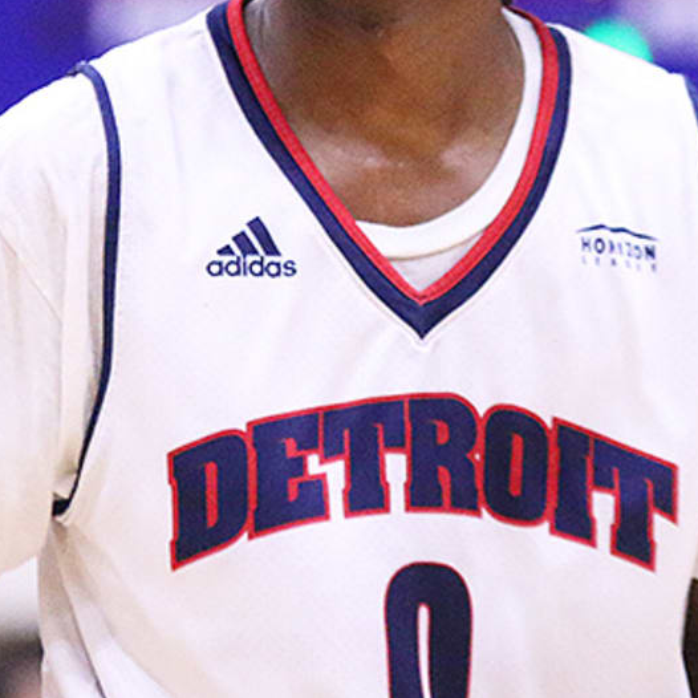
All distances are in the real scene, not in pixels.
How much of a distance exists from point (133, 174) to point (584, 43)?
2.77 ft

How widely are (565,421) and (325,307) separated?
0.26m

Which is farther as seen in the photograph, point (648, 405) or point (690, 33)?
point (690, 33)

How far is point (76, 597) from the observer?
18.5 feet

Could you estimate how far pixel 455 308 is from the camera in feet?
18.5

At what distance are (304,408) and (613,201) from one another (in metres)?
0.50

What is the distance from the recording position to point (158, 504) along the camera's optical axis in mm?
5491

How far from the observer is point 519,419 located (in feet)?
18.5

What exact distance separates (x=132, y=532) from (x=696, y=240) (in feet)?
2.32

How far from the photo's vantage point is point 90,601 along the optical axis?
5.62m

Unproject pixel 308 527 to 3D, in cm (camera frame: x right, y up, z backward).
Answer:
(-4, -15, -549)

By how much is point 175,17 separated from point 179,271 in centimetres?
813

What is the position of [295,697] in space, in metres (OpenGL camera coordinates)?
(-0.05, -0.30, -5.45)

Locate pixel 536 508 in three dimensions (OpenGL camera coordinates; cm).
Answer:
(17, -14, -562)

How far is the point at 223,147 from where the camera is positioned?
224 inches

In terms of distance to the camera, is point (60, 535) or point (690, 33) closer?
point (60, 535)

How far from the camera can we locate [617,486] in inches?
225

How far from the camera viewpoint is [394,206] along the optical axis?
576 centimetres

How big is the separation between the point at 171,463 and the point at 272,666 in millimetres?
197

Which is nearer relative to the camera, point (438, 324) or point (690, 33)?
point (438, 324)

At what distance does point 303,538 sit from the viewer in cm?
549
